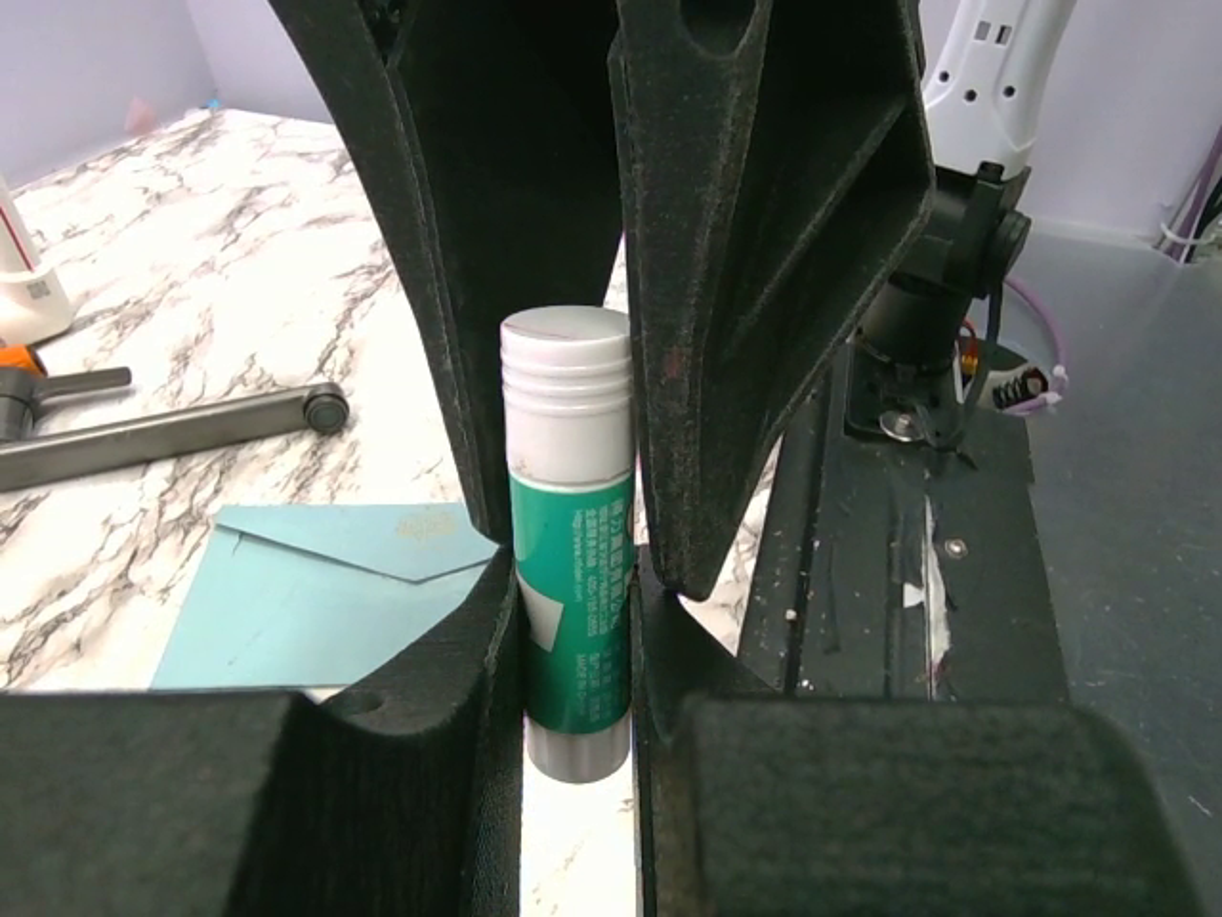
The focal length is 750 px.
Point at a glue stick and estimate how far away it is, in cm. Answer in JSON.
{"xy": [566, 354], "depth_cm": 10.0}
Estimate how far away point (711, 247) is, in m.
0.091
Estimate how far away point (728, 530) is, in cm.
11.8
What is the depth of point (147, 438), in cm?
41.5
